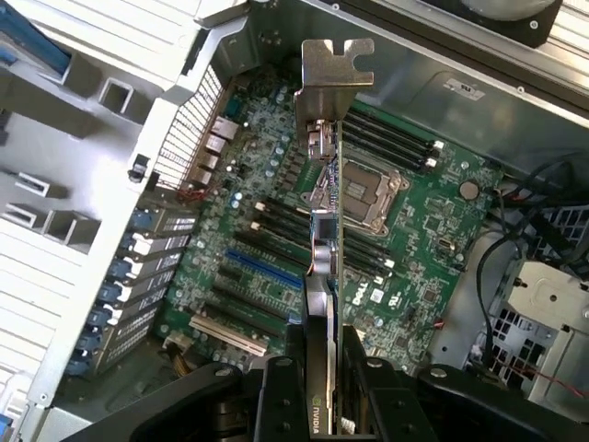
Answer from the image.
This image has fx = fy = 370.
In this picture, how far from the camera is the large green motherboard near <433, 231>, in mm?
394 mm
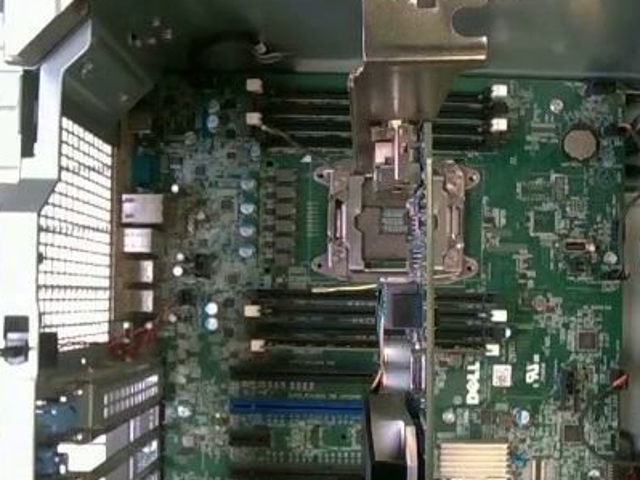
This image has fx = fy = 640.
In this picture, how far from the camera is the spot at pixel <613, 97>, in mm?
395 mm
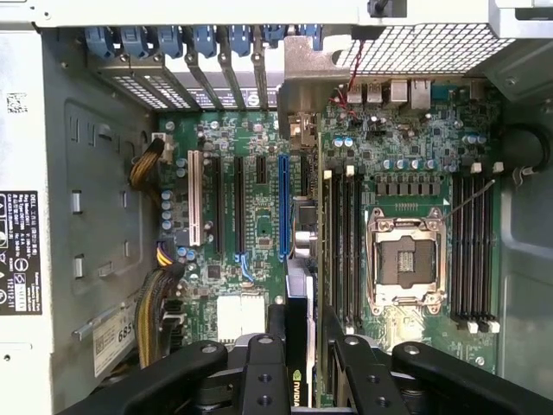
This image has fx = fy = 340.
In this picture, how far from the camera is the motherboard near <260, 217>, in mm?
320 mm
